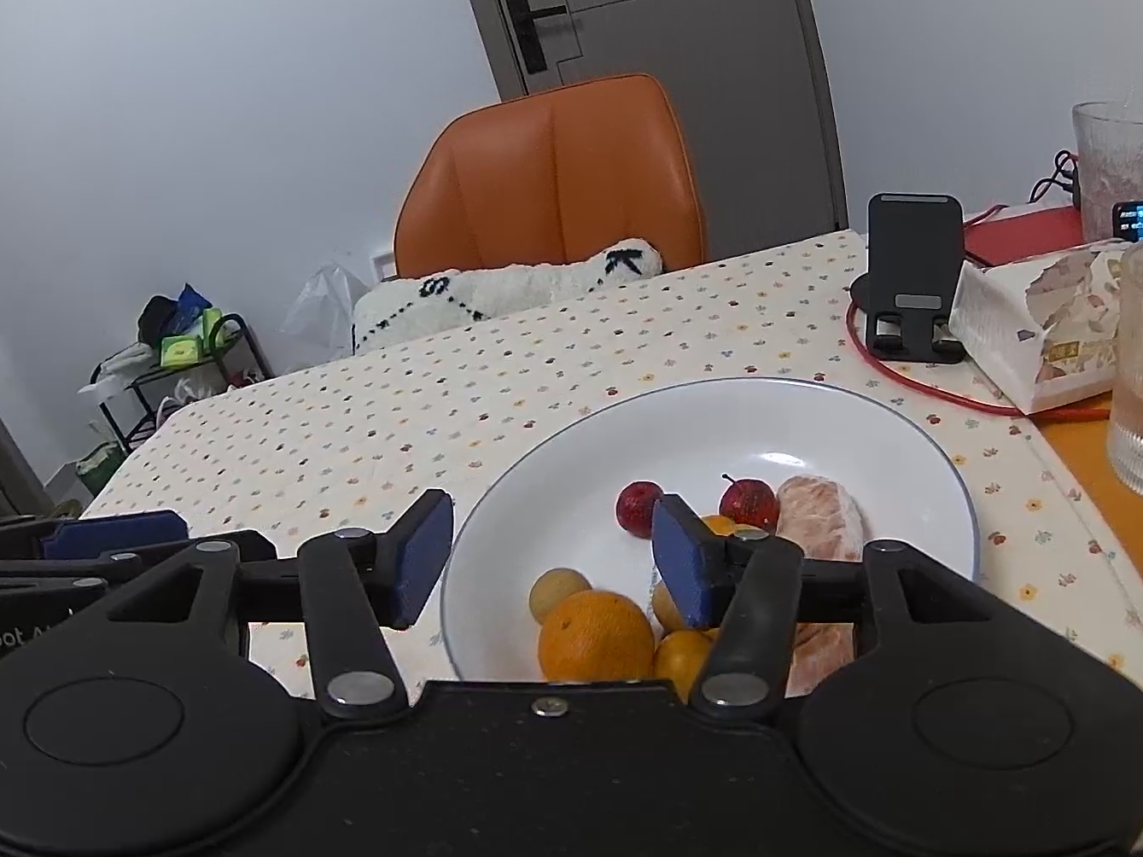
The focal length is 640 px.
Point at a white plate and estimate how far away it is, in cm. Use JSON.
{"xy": [552, 511], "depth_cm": 28.6}
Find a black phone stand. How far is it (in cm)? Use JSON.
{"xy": [907, 288], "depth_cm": 34.3}
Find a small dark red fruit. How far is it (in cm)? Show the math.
Position in the image: (638, 499)
Endpoints: (629, 532), (644, 481)
Size in pixels = sqrt((644 - 629)^2 + (532 - 481)^2) = 53 px
Real size: about 2.4 cm
Distance = focal length * real size / size in pixels = 640 * 2.4 / 53 = 29.0 cm
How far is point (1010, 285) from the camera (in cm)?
25.4
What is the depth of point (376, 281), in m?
1.801
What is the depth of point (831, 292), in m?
0.432
